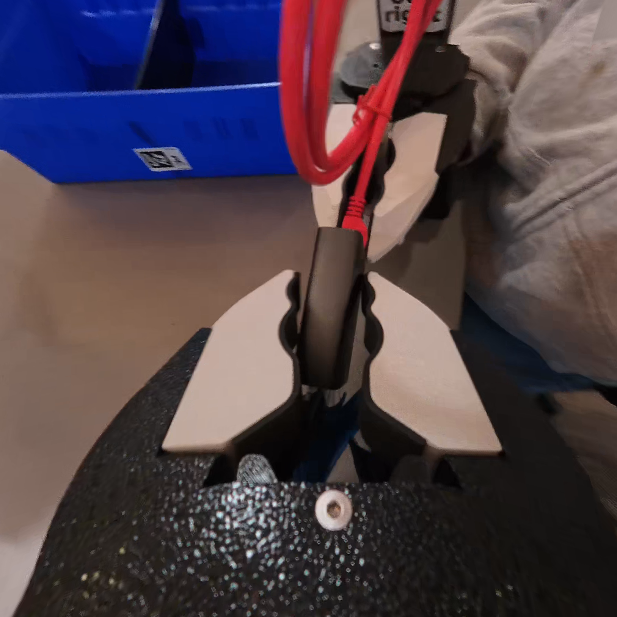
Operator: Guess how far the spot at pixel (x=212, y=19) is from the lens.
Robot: 34.4 centimetres.
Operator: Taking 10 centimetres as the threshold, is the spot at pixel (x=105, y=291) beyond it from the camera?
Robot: Yes.
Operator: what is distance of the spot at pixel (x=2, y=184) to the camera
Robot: 34.6 centimetres.
